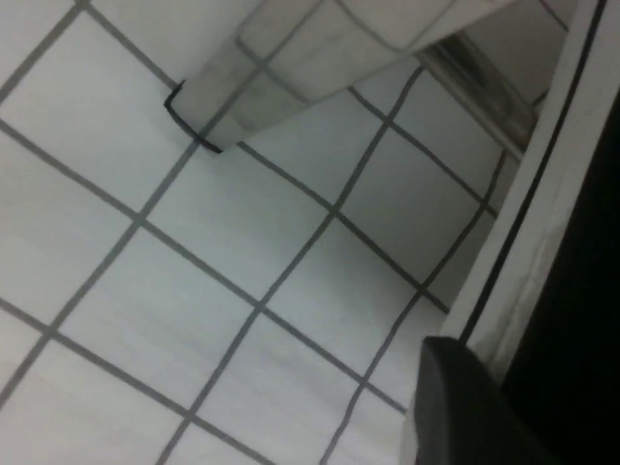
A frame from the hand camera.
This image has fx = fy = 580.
Input: From the camera, how far is point (134, 93)?
a. 9.4 centimetres b. 17.1 centimetres
Output: b
Input: Estimate the camera's range to point (8, 197).
a. 31.5 centimetres b. 129.0 centimetres c. 63.7 centimetres d. 15.6 centimetres
Output: d
Input: Which one's nearer, point (67, 208) or point (274, 338)?
a. point (67, 208) b. point (274, 338)
Output: a
Input: In this picture, how far from the camera is point (113, 174)?
a. 30.1 centimetres b. 16.8 centimetres c. 9.4 centimetres d. 53.7 centimetres
Output: b
Input: Find the distance between point (245, 309) and the camera.
a. 18.7 centimetres b. 13.1 centimetres
Output: a
Input: Estimate depth: point (241, 401).
a. 18.7 centimetres b. 8.9 centimetres
Output: a
